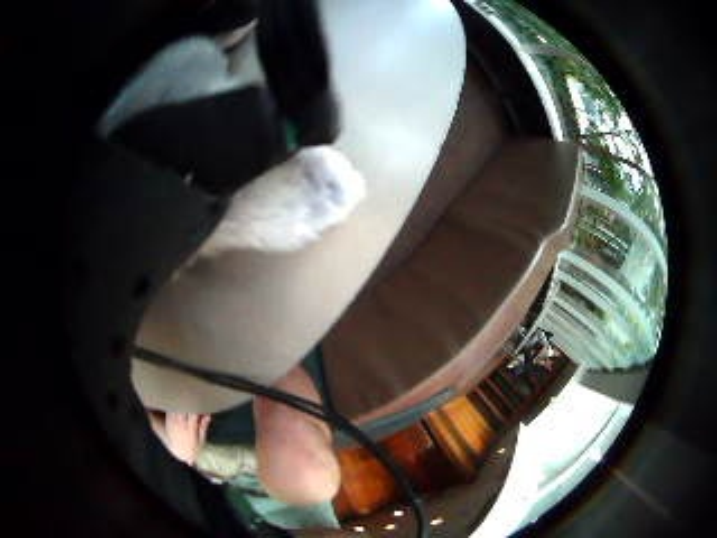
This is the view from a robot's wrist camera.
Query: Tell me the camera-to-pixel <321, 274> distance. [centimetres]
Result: roughly 8.7 centimeters
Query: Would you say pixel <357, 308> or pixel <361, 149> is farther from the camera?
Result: pixel <357, 308>
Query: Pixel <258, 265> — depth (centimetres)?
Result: roughly 7.5 centimeters
